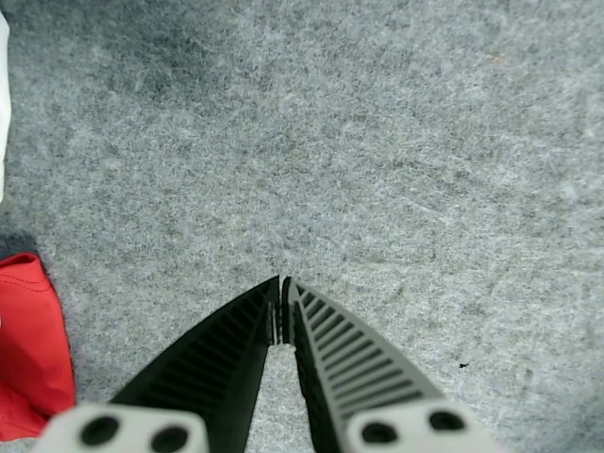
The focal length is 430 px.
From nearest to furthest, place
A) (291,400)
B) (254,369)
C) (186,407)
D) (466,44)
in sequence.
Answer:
(186,407), (254,369), (466,44), (291,400)

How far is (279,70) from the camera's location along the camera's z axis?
0.164m

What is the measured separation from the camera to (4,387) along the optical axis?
210 millimetres

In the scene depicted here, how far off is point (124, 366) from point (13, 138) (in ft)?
0.406

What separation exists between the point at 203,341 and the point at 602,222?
17.9cm

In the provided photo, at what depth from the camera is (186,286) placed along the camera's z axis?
205mm

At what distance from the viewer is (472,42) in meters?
0.159

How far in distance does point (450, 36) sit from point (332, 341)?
0.123 metres

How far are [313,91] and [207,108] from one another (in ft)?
0.141

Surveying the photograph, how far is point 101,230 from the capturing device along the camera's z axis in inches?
7.62

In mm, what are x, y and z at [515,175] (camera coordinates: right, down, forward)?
(89, -22, 179)

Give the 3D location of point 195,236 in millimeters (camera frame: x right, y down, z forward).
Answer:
(-48, 4, 194)

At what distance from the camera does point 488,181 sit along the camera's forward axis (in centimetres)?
18.0

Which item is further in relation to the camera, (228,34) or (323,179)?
(323,179)

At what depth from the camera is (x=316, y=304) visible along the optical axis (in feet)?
0.376

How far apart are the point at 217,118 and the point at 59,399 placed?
0.571ft

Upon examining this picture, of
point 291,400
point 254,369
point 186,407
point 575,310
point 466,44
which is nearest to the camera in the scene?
point 186,407

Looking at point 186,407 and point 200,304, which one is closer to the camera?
point 186,407

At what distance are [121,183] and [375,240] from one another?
4.48 inches

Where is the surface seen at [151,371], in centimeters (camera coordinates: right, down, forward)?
(-3.1, 3.0, 8.9)

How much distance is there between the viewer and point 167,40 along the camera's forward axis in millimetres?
160

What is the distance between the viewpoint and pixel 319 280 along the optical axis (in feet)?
0.662

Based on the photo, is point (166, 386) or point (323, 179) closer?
point (166, 386)
